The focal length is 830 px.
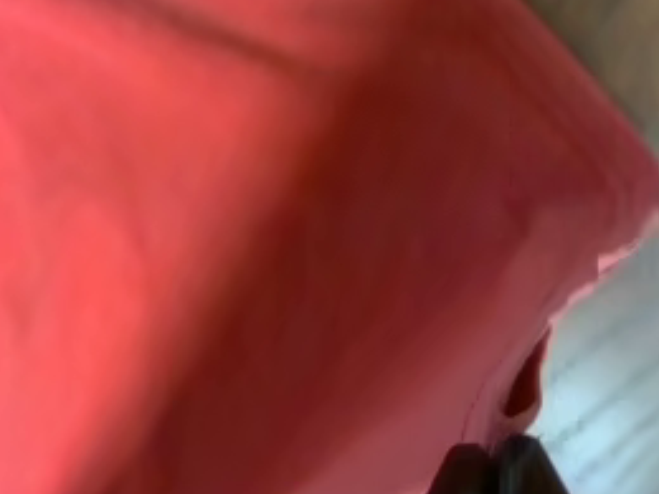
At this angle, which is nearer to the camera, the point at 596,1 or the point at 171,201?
the point at 596,1

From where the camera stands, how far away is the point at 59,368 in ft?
1.170

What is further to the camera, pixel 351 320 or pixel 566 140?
pixel 351 320

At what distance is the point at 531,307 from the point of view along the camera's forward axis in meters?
0.290

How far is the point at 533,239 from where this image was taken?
0.931 ft

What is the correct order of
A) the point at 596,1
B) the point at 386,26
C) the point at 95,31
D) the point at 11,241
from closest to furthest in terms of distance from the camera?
1. the point at 596,1
2. the point at 386,26
3. the point at 95,31
4. the point at 11,241

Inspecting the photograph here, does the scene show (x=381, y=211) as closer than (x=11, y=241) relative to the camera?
Yes

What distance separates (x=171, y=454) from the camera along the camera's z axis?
353mm

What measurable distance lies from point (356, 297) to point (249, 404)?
64 mm

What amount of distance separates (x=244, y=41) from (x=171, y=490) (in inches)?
7.25

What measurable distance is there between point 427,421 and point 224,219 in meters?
0.107

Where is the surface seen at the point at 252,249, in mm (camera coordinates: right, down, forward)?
(-27, 1, 318)

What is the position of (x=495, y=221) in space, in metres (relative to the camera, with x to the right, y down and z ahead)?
(0.059, -0.009, 0.286)

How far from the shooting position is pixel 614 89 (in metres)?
0.263

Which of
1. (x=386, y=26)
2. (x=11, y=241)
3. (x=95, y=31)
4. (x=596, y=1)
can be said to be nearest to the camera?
(x=596, y=1)

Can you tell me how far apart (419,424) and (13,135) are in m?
0.187

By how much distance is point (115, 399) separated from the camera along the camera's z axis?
0.353m

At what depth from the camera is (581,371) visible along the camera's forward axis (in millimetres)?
293

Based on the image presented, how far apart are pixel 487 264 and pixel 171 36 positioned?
0.139m

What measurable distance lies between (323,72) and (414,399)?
12.5 centimetres

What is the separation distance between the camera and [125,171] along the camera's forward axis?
12.76 inches

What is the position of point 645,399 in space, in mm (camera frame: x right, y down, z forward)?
(115, 56, 290)

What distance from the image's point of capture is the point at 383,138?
291 mm
